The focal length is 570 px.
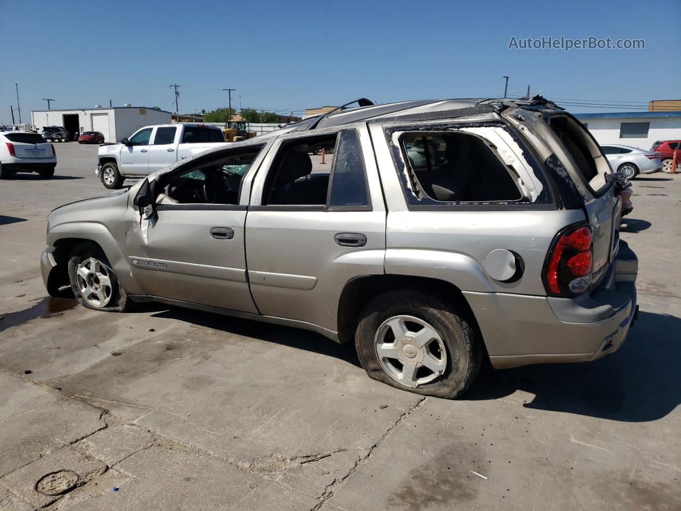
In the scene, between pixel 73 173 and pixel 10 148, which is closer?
pixel 10 148

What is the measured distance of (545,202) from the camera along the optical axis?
3061 mm

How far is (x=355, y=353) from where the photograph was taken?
175 inches

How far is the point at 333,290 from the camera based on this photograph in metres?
3.74

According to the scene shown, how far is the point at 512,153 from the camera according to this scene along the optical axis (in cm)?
317

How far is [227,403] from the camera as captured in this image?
142 inches

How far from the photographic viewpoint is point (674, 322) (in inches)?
198

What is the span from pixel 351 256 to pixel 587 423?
1.72 meters

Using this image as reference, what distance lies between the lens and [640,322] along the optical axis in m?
5.01

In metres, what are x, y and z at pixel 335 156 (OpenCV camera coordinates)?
(-0.03, -0.66, 3.79)

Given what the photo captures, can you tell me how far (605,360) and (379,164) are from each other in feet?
7.49

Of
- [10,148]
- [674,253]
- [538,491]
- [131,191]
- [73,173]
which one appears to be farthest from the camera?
[73,173]

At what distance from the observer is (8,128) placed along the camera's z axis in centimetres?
4797

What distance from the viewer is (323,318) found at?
3.89 meters

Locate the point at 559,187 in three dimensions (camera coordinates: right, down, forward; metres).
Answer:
(1.18, -0.37, 3.06)

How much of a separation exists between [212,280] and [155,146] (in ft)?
40.8

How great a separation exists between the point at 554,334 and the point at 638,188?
17841 mm

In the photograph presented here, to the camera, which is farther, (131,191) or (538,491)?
(131,191)

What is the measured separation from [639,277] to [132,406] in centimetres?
569

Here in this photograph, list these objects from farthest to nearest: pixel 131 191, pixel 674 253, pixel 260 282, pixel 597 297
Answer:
1. pixel 674 253
2. pixel 131 191
3. pixel 260 282
4. pixel 597 297

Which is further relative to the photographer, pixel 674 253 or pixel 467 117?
pixel 674 253

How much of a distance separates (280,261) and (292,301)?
11.7 inches

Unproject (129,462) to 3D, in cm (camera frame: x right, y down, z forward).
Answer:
(-110, 108, 297)
